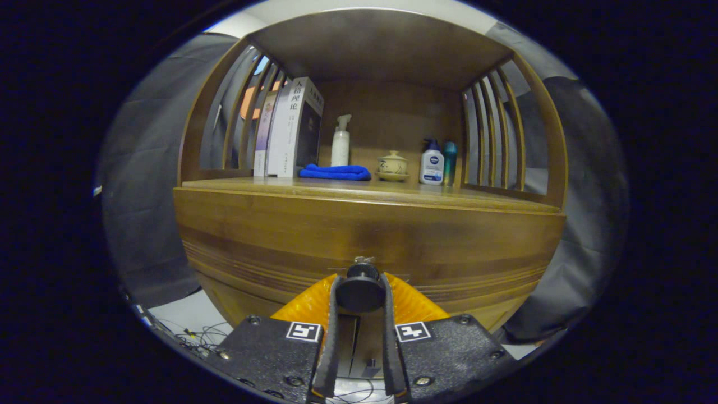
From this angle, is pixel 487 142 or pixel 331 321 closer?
pixel 331 321

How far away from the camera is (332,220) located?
14.5cm

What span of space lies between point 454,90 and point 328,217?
58.5 centimetres

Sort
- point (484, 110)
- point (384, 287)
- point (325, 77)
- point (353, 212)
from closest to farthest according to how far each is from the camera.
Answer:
point (384, 287) < point (353, 212) < point (484, 110) < point (325, 77)

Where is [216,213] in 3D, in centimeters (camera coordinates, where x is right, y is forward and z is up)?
(-16.4, 15.0, -1.1)

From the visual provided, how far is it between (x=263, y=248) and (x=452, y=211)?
0.179m

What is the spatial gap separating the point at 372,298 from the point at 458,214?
104mm

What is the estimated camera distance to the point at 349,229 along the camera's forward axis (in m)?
0.145

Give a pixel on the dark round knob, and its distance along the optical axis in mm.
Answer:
[360, 287], 110 mm

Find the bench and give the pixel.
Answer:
(359, 189)

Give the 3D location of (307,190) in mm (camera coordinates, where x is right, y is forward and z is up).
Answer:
(-50, 154, 14)

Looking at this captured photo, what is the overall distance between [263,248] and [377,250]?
4.34 inches

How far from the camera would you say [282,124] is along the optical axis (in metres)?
0.309

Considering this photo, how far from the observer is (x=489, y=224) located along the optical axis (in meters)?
0.140

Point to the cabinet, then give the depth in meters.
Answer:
(371,224), 0.144 meters

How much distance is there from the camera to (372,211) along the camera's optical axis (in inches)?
5.62

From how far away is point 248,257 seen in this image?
154mm

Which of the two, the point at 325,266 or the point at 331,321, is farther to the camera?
the point at 325,266

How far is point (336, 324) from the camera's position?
0.238 feet

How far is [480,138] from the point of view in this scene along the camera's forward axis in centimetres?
35.0
